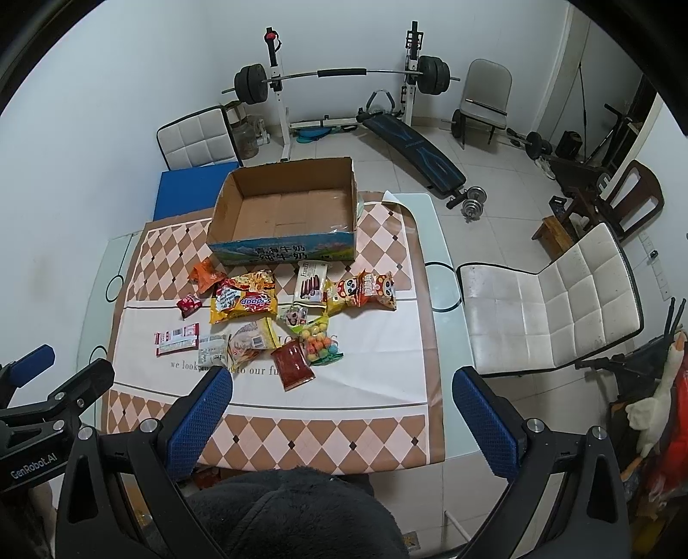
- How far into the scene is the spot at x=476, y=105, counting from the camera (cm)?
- The spot at x=476, y=105 sits about 165.8 cm away.
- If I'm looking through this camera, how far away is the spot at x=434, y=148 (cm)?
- It's 174.5 cm away.
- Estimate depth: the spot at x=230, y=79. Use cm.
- It's about 151.9 cm away.
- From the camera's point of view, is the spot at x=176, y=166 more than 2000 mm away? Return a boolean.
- False
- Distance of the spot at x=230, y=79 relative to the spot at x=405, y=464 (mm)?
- About 2583 mm.
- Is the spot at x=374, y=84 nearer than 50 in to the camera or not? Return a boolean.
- False
